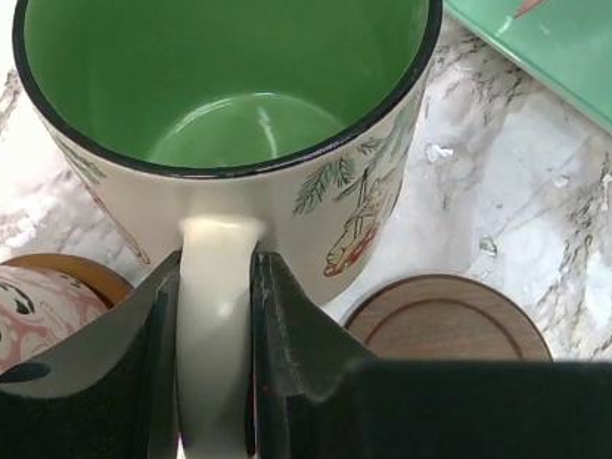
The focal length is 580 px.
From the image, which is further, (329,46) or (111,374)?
(329,46)

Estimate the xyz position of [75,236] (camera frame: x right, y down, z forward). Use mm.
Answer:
(-107, 4, 260)

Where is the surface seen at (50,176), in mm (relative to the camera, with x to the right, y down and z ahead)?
(-121, -25, 262)

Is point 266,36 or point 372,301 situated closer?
point 266,36

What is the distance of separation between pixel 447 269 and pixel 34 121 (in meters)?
0.202

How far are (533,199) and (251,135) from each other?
129 mm

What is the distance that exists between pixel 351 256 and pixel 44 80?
0.094 m

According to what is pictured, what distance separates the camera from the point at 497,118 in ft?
0.846

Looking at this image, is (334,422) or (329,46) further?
(329,46)

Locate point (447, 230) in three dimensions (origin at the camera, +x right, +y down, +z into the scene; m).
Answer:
(0.060, 0.000, 0.255)

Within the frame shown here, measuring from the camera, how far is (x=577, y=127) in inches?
10.10

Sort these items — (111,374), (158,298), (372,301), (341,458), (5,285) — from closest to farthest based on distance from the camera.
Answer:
(341,458)
(111,374)
(158,298)
(5,285)
(372,301)

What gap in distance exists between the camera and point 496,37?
253 mm

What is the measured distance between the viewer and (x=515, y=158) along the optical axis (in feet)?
0.841

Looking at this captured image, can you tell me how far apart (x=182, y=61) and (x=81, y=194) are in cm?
10.4

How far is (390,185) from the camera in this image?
0.152 meters

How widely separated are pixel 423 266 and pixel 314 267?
0.105 m

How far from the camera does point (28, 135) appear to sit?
26.4 cm

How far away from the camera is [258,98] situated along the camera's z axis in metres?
0.206

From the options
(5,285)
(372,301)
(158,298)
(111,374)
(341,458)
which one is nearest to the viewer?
(341,458)

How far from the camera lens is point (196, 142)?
0.647ft

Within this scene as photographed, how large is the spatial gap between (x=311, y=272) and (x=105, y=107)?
0.076 m

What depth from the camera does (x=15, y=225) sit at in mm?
261
